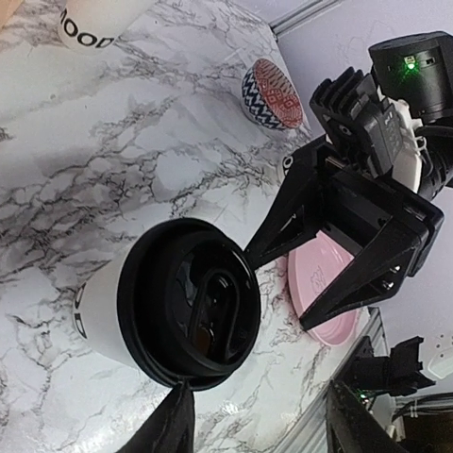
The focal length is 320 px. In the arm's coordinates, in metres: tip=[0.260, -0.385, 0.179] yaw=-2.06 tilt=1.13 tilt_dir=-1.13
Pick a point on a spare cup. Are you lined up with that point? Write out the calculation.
Spare cup: pixel (92, 23)
Spot straight below the gripper: (155, 383)
Gap right in the picture ≈ -0.073 m
Gap up in the picture ≈ 0.268 m
Picture right, in the arm's axes = (cos(yaw), sin(yaw)) = (cos(-2.06), sin(-2.06)) = (-0.470, -0.883)
Picture up, in the arm's axes = (-sin(yaw), cos(yaw)) = (0.883, -0.470)
Move = gap right × picture right + gap up × picture up = -0.073 × (-0.470, -0.883) + 0.268 × (0.883, -0.470) = (0.271, -0.062) m
Target = tip + move = (0.260, -0.385) + (0.271, -0.062) = (0.531, -0.447) m
Distance to move = √(0.271² + (-0.062)²) = 0.278 m
Lined up (within 0.02 m)? 0.278 ≥ 0.02, so no
